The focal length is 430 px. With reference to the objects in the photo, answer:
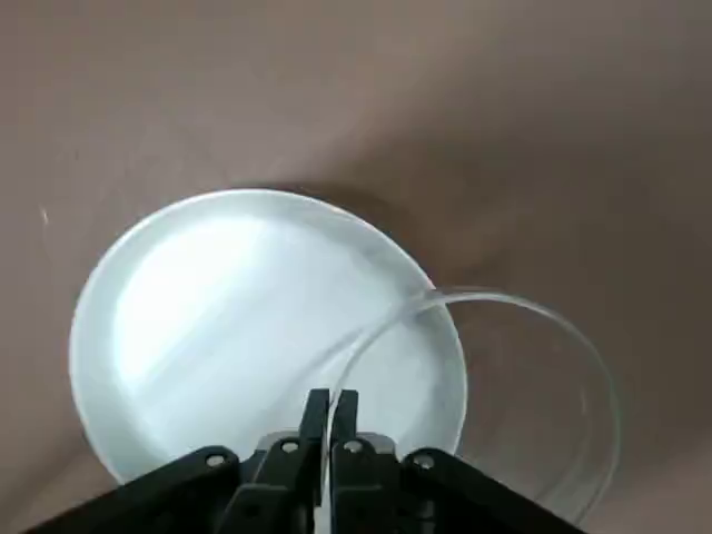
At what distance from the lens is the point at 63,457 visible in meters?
0.242

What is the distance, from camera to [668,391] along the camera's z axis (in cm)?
21.1

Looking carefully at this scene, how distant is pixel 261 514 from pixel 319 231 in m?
0.130

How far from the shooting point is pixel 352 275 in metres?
0.198

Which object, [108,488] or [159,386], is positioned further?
[108,488]

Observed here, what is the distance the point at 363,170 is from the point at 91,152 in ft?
0.419

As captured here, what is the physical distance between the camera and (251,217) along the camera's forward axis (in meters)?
0.193

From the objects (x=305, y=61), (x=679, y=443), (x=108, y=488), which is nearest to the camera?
(x=305, y=61)

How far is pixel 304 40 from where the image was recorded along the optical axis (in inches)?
7.24

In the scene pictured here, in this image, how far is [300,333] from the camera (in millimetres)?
209

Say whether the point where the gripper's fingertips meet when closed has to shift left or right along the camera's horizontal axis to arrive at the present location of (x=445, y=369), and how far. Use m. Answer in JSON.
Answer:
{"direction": "right", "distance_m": 0.049}

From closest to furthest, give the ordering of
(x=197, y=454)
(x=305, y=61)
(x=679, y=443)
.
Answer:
(x=197, y=454)
(x=305, y=61)
(x=679, y=443)

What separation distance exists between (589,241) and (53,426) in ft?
0.967

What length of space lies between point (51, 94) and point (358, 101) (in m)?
0.141

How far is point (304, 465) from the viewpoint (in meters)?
0.106

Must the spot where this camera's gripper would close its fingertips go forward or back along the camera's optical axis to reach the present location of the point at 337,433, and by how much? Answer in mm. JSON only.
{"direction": "back", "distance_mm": 36}

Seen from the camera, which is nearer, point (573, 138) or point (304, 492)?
point (304, 492)

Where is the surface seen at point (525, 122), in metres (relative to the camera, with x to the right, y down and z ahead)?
(0.073, -0.065, 0.186)

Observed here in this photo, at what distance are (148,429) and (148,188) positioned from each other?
0.124 meters

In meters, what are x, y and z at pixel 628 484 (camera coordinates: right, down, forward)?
(0.141, 0.111, 0.224)

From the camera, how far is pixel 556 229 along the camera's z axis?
196 mm

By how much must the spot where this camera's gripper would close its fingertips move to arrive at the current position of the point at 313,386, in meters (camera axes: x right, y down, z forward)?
(-0.014, 0.006, 0.061)

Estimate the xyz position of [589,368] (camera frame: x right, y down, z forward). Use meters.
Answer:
(0.114, 0.047, 0.211)

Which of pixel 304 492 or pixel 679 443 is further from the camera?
pixel 679 443

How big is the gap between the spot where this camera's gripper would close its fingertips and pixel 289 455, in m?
0.051

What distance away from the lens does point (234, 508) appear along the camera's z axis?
0.079 m

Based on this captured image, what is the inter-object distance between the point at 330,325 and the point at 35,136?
0.165 metres
